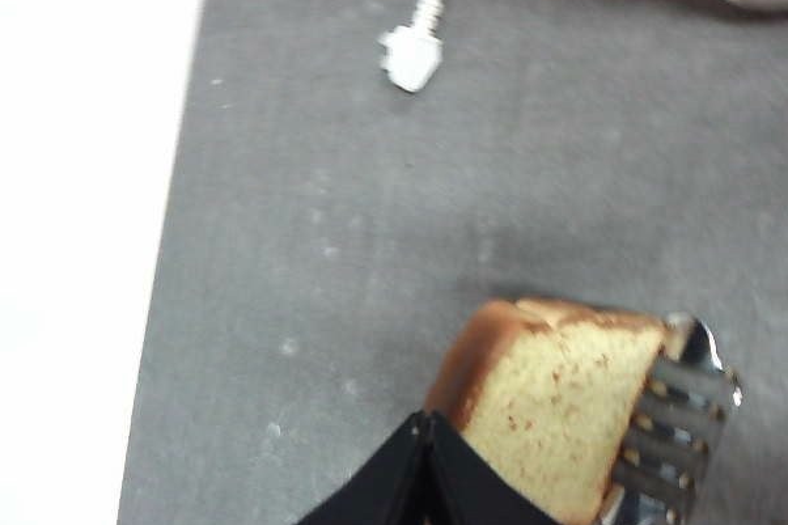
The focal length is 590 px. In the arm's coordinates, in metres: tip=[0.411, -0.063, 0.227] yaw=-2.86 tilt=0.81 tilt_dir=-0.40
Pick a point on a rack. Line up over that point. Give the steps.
Rack: at (664, 443)
Going straight down, the gripper lands at: (696, 400)
Offset right in the picture ≈ -0.016 m
Offset up in the picture ≈ -0.022 m
Picture right, in the arm's axes = (cos(yaw), sin(yaw)) = (cos(-2.86), sin(-2.86)) = (-0.961, -0.278)
Picture up, in the arm's axes = (-sin(yaw), cos(yaw)) = (0.278, -0.961)
Move = offset right × picture right + offset up × picture up = -0.016 × (-0.961, -0.278) + (-0.022) × (0.278, -0.961) = (0.009, 0.026) m
Target = tip + move = (0.411, -0.063) + (0.009, 0.026) = (0.420, -0.037) m
Distance to move = √(0.009² + 0.026²) = 0.028 m
Lined up to begin with (within 0.02 m)? 0.028 ≥ 0.02, so no
